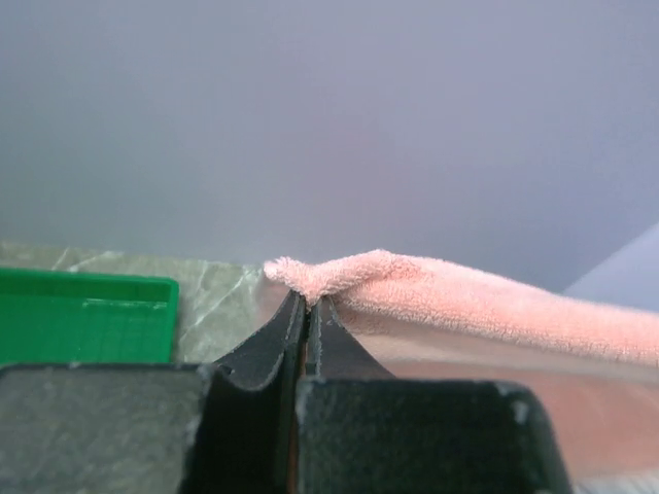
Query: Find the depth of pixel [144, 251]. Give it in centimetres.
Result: 70.4 cm.
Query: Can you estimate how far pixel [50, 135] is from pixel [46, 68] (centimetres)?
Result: 9.9 cm.
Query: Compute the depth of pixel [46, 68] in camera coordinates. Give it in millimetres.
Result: 420 mm.
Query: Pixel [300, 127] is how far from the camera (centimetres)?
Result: 49.7 cm.
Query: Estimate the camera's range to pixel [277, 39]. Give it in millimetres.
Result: 405 mm.
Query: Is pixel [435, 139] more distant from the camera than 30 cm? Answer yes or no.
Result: Yes.
